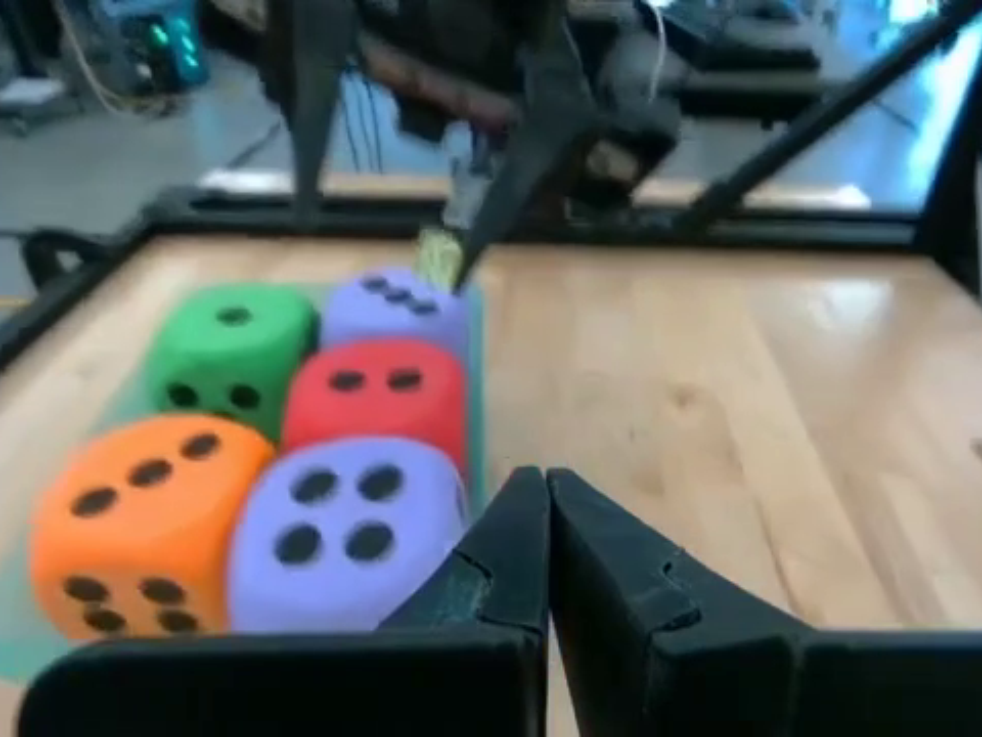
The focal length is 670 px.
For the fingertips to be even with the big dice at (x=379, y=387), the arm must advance 18.7 centimetres.
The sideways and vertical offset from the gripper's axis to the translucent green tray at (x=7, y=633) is 18.2 centimetres left and 11.3 centimetres down.
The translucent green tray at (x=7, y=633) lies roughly 23.4 centimetres from the fingertips.
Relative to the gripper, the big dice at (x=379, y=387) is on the left.
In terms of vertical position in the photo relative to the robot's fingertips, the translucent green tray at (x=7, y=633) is further down.
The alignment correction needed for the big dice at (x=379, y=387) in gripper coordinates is 5.8 centimetres left and 5.3 centimetres down.
